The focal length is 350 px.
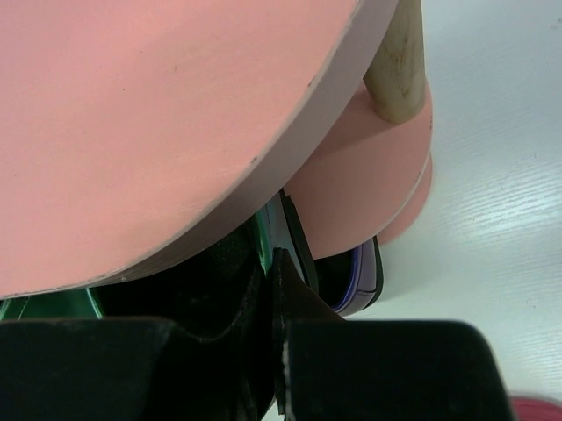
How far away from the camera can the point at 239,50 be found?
0.198 feet

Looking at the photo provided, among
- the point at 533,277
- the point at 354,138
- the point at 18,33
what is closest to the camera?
the point at 18,33

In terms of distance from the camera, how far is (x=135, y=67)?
0.071 m

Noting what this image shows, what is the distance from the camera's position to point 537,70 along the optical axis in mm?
351

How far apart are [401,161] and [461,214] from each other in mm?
199

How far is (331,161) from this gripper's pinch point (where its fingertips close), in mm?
100

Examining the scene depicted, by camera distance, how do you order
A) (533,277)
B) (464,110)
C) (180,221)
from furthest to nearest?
(464,110) → (533,277) → (180,221)

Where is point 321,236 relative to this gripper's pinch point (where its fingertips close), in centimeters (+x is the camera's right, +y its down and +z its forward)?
(3.0, -0.4, 7.6)

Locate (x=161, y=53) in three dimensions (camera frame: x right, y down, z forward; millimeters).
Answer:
(-24, -32, 69)

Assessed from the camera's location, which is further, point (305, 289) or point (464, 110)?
point (464, 110)

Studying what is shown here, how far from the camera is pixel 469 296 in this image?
35.4 centimetres

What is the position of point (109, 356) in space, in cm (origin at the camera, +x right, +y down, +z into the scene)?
(-1.6, 1.3, 3.2)

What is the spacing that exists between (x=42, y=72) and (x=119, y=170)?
0.123 feet

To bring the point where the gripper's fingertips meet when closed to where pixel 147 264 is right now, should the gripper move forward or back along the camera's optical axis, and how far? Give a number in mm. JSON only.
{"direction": "back", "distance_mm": 79}

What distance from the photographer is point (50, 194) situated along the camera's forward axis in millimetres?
78

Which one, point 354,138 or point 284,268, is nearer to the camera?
point 284,268

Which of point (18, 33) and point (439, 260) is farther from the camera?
point (439, 260)

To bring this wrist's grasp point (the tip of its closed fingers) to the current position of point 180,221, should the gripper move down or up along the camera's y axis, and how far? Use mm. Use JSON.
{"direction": "up", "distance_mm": 18}

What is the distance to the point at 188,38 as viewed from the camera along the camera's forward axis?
66 mm

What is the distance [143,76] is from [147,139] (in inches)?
0.53

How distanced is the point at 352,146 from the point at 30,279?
0.606ft

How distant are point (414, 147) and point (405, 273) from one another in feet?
0.703

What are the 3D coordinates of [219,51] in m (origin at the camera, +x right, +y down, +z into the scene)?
(-0.011, -0.029, 0.062)

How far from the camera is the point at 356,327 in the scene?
0.110ft

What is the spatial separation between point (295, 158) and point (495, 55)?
411mm

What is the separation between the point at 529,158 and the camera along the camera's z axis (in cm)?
34.5

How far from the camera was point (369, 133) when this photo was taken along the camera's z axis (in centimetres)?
21.7
